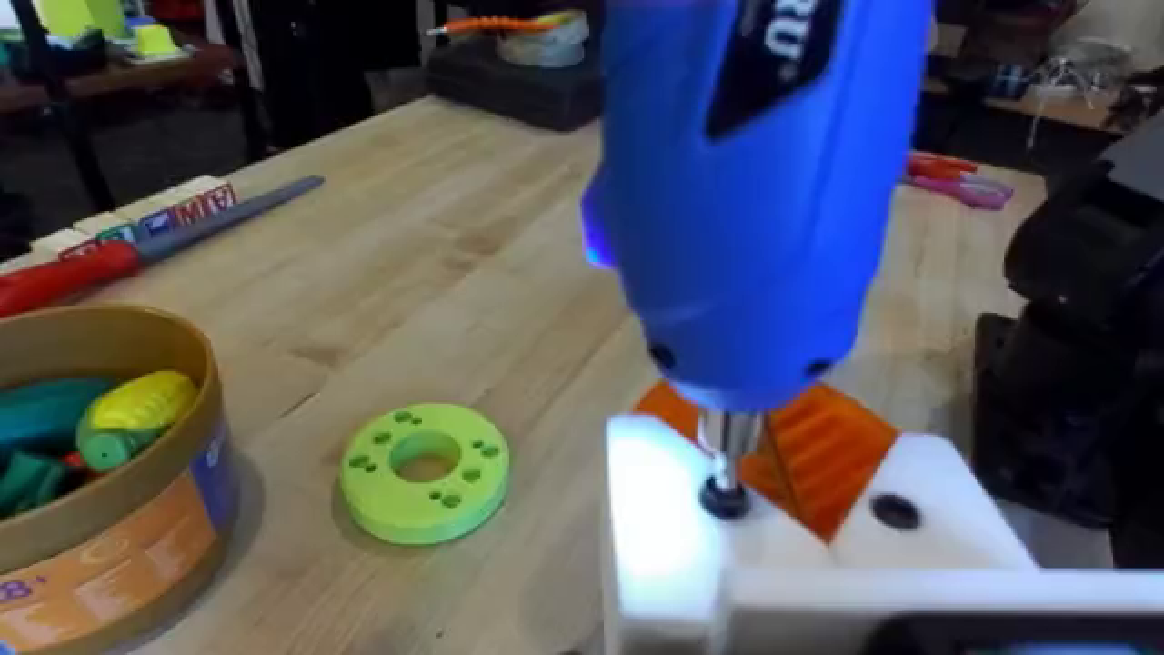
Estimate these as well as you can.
[INFO] the lime-green disc span across: 3.4 in
[INFO] depth at the lime-green disc: 12.9 in
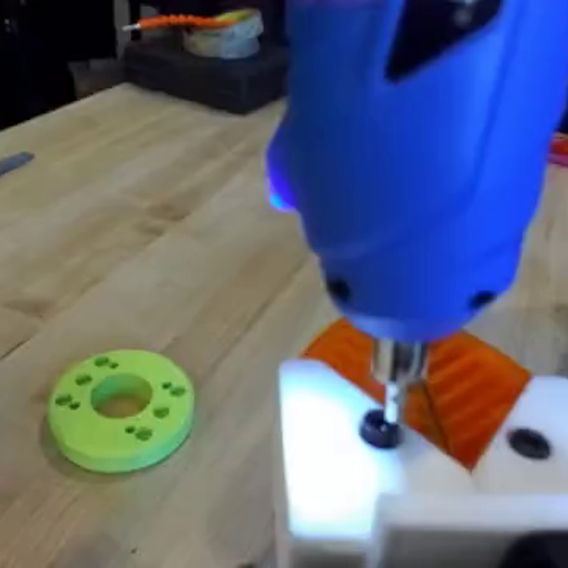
[INFO] depth at the lime-green disc: 14.8 in
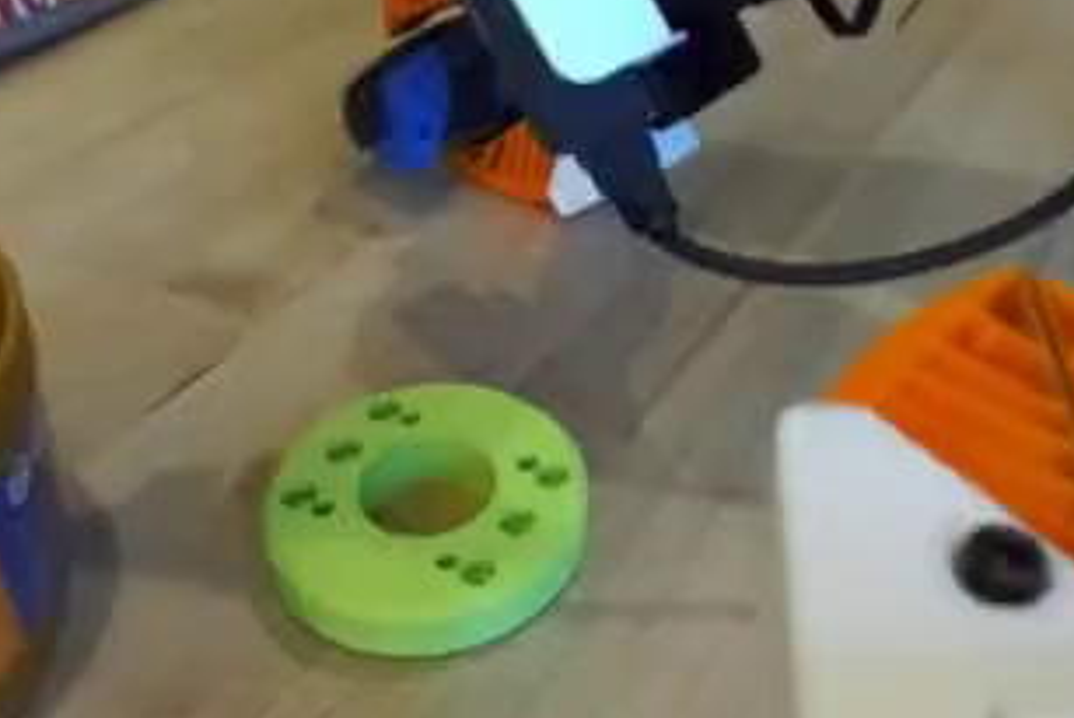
[INFO] depth at the small dark screw @ (1002, 572): 4.4 in
